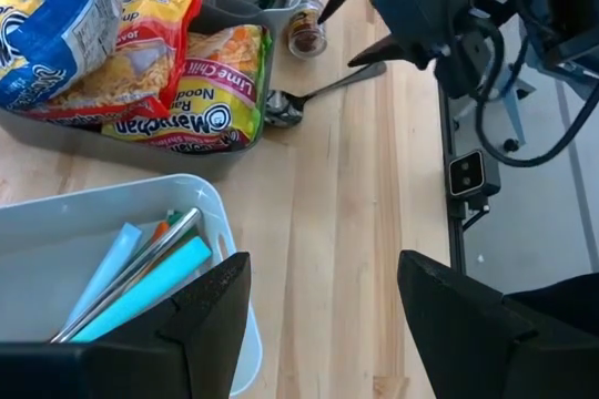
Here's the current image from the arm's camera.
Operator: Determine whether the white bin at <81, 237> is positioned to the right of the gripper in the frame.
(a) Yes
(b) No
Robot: b
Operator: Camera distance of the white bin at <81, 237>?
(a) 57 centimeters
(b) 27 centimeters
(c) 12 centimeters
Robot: b
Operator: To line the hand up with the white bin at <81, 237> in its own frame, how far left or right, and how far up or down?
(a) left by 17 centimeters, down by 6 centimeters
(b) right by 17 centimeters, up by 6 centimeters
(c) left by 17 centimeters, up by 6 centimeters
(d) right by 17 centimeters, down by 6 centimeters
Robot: a
